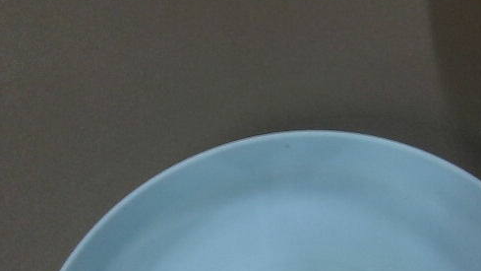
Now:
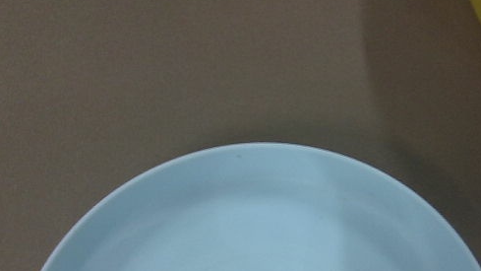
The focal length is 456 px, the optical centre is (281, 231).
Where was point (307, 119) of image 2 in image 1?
[362, 103]
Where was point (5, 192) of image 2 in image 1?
[16, 184]
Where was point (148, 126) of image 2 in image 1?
[179, 109]
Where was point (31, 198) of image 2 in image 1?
[46, 191]
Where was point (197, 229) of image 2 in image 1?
[235, 228]
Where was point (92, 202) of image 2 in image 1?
[115, 196]
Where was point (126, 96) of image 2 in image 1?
[154, 74]
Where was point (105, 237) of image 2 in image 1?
[131, 237]
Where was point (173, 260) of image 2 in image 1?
[207, 264]
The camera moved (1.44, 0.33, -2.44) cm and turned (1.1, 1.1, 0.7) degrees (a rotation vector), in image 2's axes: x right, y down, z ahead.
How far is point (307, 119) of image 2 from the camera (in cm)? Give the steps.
In image 1: (362, 103)
Lens distortion: small
With the camera's turn undone = (362, 103) rotated by (-1.1, -1.1, -0.7) degrees = (351, 112)
Shift in x = 351 - 307 = 44 px
Pixels from centre = 351 - 281 = 70 px
Depth = (focal length × move right - pixels from centre × move ahead) / shift = (456 × 1.44 - 70 × (-2.44)) / 44 = (656.64 - (-170.8)) / 44 = 827.44 / 44 = 18.8 cm
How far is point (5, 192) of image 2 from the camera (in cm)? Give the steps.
In image 1: (16, 184)
Lens distortion: small
With the camera's turn undone = (16, 184) rotated by (-1.1, -1.1, -0.7) degrees = (4, 196)
Shift in y = 196 - 192 = 4 px, too small to triangulate
Depth ≈ 18.1 cm
